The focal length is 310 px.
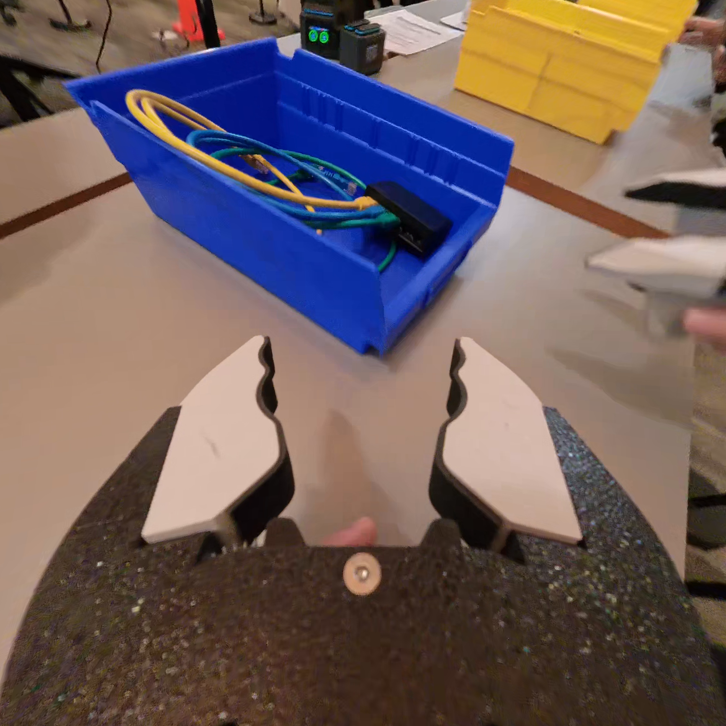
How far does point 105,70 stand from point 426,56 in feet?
8.21

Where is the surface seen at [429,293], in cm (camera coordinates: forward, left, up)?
(24.4, -5.3, 5.6)

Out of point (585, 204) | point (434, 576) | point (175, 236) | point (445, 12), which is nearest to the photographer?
point (434, 576)

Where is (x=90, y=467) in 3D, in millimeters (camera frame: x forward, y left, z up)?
(192, 168, -64)

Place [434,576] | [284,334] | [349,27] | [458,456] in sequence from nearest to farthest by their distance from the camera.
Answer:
[434,576] < [458,456] < [284,334] < [349,27]

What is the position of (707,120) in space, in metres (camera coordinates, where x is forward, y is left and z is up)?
(0.604, -0.679, 0.478)

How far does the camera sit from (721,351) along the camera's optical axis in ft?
0.59

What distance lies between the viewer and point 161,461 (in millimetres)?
72

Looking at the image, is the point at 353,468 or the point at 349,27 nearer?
the point at 353,468

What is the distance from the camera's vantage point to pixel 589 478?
0.223ft

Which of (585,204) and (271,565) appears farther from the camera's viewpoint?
(585,204)

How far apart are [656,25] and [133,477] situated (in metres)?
1.45

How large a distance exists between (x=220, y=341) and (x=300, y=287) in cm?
8.0

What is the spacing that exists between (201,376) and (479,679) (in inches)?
9.33

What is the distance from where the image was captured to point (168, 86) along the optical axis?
27.0 cm

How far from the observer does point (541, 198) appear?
0.42m

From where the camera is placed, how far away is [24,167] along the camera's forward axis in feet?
1.07

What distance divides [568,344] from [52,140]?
605mm

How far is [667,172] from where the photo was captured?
46.8 cm

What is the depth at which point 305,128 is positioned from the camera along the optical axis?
36.0 cm

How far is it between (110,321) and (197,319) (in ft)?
0.21

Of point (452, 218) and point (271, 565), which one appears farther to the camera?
point (452, 218)

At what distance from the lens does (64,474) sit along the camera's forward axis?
188 millimetres
